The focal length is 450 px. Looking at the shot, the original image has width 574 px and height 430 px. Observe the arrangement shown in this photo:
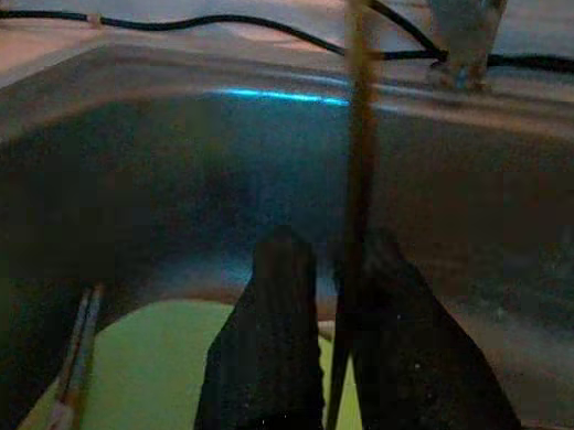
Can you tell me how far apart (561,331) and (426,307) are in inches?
13.13

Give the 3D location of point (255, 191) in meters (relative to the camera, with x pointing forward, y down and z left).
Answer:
(0.336, -0.018, 0.024)

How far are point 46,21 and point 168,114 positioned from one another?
0.194m

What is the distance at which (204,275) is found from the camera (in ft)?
1.151

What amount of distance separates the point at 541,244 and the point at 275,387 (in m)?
0.311

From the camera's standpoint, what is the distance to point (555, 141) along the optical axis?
27.5cm

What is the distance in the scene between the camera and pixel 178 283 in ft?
1.119

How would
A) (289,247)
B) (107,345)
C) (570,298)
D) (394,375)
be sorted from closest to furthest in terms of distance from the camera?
(394,375)
(289,247)
(107,345)
(570,298)

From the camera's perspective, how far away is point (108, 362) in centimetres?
27.4

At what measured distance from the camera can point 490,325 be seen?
0.349 metres

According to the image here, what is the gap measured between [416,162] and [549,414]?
20.7 cm

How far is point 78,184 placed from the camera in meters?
0.273

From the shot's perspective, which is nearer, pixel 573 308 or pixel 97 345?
pixel 97 345

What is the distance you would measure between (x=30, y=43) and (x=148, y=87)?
0.131 meters

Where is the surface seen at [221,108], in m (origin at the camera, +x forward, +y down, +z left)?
(0.307, -0.073, 0.045)

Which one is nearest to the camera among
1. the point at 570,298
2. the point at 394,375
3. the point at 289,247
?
the point at 394,375

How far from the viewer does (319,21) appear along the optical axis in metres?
0.349

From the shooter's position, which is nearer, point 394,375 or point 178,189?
point 394,375

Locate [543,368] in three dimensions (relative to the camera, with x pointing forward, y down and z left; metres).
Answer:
(0.337, 0.119, -0.198)

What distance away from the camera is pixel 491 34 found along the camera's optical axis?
10.33 inches

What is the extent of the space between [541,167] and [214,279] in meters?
0.246

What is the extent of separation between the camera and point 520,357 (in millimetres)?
342

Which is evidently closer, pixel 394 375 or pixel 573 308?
pixel 394 375
